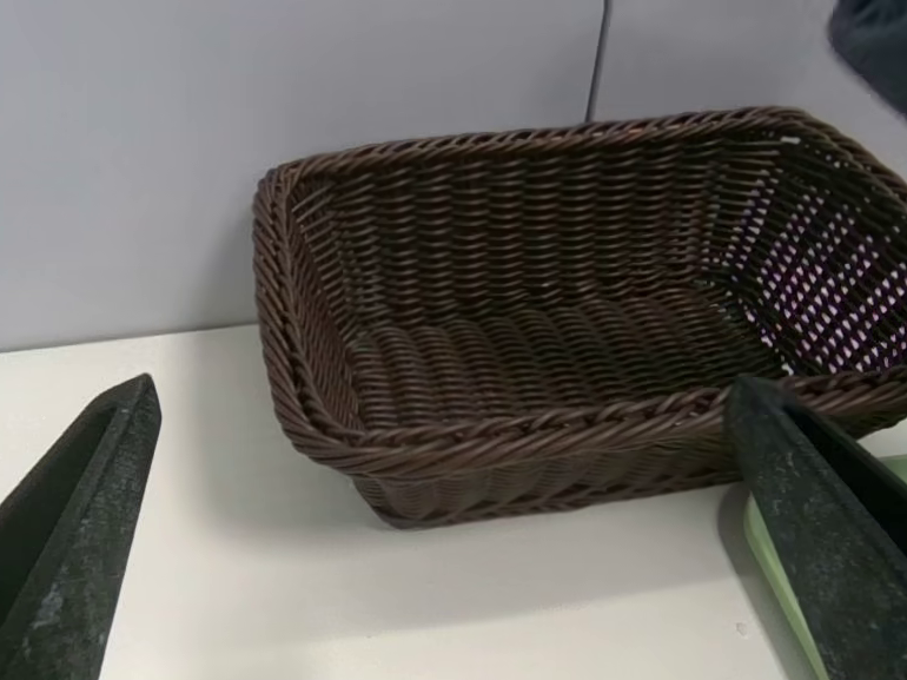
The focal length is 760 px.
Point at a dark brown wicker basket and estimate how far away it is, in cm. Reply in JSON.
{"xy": [628, 318], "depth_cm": 43.2}
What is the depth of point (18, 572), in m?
0.079
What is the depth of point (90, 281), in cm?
42.5
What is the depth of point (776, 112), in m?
0.391
